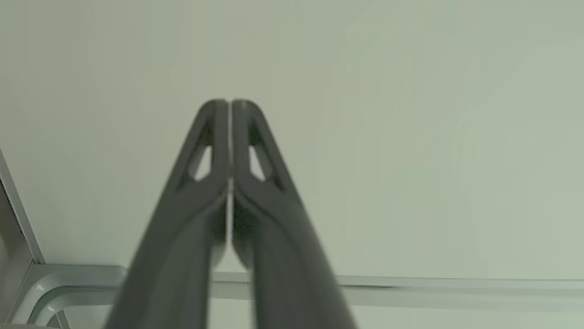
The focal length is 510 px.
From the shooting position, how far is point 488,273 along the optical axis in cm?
90.7

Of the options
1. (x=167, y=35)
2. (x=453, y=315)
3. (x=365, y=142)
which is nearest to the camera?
(x=167, y=35)

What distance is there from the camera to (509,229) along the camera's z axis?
32.90 inches

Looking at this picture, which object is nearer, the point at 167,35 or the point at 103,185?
the point at 167,35

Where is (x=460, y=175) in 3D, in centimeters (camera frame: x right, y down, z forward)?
(23.5, 1.2, 76.5)

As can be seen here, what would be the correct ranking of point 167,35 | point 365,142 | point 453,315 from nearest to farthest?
point 167,35
point 365,142
point 453,315

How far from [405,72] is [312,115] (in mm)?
131

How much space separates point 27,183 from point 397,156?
56.3 cm

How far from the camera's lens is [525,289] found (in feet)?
3.048

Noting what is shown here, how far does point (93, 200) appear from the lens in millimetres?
783

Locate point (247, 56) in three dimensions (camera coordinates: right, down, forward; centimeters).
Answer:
(-5.5, -13.6, 62.9)

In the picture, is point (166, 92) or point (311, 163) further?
point (311, 163)

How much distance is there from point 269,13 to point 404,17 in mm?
158

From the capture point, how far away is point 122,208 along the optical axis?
2.613ft

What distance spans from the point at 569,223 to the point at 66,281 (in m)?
0.831

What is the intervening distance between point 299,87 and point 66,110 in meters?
0.325

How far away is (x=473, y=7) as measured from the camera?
592 mm

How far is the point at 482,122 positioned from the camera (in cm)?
70.1

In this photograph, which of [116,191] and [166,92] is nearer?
[166,92]

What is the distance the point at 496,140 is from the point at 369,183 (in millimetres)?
179

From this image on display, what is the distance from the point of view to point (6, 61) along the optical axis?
0.615m

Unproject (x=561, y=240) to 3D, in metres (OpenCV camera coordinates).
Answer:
(0.405, 0.111, 0.850)

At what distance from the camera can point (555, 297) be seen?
0.929 meters
